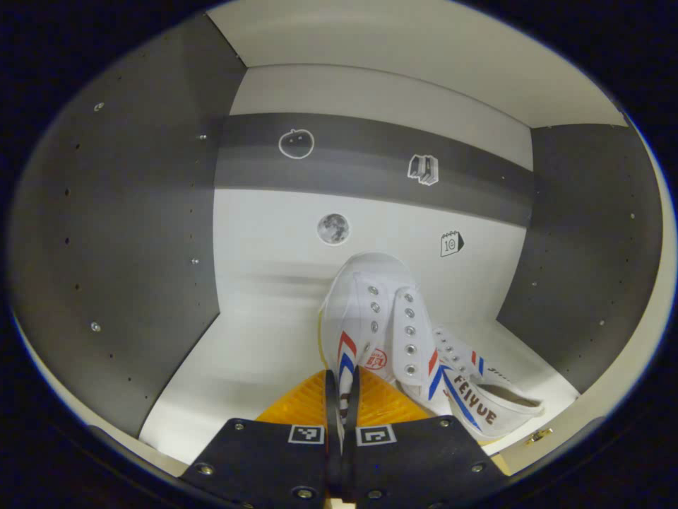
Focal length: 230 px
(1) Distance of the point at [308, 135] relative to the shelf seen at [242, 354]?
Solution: 0.349 meters
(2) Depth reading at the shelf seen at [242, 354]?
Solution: 0.261 meters
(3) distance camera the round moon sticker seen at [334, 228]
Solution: 0.310 meters
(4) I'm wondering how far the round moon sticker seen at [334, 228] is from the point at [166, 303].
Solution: 0.242 meters
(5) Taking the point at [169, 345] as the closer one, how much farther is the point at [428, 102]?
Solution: 0.066 meters
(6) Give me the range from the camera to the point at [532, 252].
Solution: 0.311 meters
